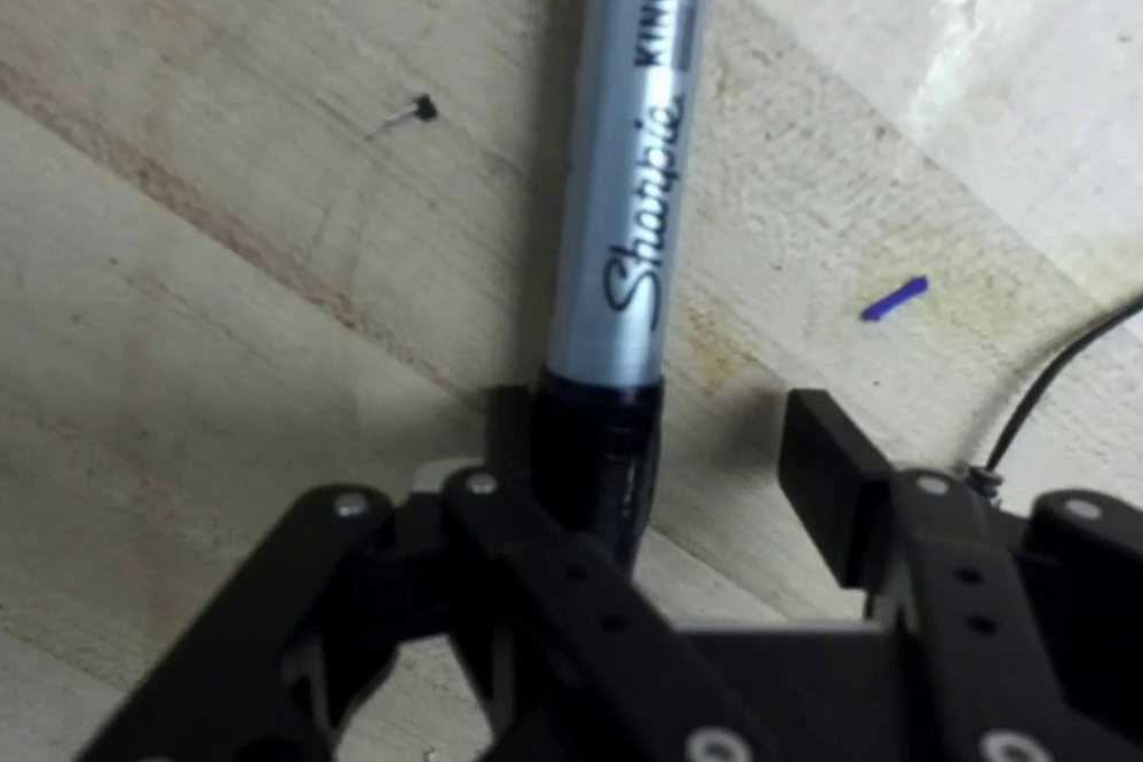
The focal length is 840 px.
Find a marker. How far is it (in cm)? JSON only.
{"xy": [598, 391], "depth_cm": 14.4}
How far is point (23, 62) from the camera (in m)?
0.144
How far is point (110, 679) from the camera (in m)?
0.176
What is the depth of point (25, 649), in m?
0.172
